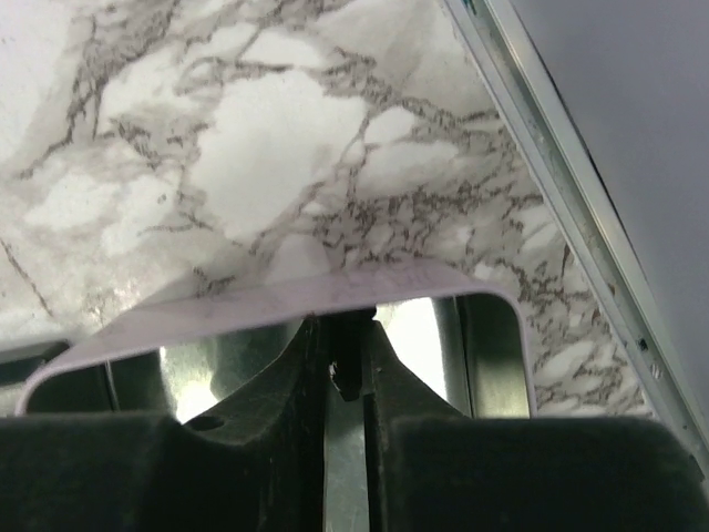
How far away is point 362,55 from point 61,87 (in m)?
0.088

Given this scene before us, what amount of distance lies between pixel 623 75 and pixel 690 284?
9.2 cm

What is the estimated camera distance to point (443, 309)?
161 millimetres

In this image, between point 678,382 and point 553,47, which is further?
point 678,382

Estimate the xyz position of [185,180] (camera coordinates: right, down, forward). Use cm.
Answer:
(-5.1, -2.6, 14.6)

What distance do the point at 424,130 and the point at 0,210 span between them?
12.9 cm

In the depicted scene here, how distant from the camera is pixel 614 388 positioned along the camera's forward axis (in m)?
0.176

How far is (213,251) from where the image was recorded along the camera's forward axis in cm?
15.0

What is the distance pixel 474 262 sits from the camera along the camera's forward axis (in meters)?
0.162

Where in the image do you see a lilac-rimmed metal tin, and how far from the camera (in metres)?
(268, 298), 0.144 metres

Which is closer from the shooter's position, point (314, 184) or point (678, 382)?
point (314, 184)

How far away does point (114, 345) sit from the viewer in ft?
0.394

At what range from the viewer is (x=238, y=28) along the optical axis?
0.142 metres

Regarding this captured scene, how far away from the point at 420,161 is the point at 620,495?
13.4cm

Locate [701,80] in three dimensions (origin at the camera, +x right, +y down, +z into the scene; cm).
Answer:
(10.4, -5.6, 14.1)

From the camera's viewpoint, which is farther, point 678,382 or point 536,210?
point 678,382

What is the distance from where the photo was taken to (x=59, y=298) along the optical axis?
0.145 m

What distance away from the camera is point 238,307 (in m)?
0.140
